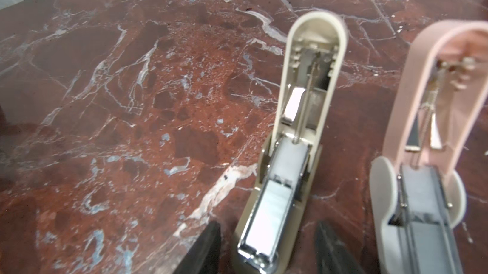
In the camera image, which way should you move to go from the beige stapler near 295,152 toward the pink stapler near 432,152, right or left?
right
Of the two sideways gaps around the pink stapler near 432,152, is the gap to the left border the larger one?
yes
